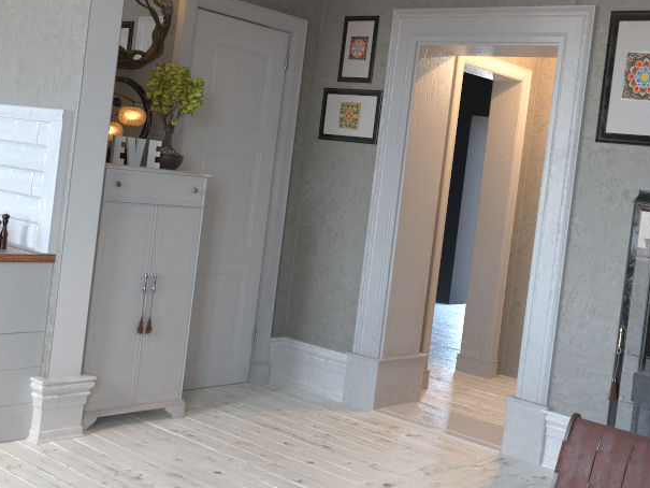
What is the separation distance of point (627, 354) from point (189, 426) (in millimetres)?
2271

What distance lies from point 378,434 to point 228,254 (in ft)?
4.68

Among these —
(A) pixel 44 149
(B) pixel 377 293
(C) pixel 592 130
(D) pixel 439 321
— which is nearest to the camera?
(A) pixel 44 149

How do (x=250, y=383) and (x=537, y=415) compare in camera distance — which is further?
(x=250, y=383)

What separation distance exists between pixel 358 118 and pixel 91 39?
1942mm

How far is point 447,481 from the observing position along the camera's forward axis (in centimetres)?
452

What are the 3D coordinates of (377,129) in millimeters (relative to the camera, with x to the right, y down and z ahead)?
(320, -696, 5750)

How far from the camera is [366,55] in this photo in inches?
229

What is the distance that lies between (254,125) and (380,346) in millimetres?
1537

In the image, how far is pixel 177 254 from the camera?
5.00 metres

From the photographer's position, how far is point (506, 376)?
7.16 m

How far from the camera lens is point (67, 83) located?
14.7 feet

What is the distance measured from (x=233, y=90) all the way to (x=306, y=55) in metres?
0.67

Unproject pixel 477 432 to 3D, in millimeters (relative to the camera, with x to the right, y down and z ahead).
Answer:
(866, 1067, 5398)

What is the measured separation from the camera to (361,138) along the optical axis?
5.84m

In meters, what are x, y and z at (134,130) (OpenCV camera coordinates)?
(-1.02, -0.61, 5.19)

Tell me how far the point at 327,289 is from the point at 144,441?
1718 millimetres

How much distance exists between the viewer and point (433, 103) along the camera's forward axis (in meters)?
5.74

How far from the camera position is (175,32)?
5288 mm

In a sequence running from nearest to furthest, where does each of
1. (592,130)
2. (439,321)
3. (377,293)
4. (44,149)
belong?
(44,149)
(592,130)
(377,293)
(439,321)

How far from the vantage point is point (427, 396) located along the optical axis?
6.24 meters

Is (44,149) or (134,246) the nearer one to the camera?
(44,149)

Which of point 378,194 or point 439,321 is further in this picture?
point 439,321
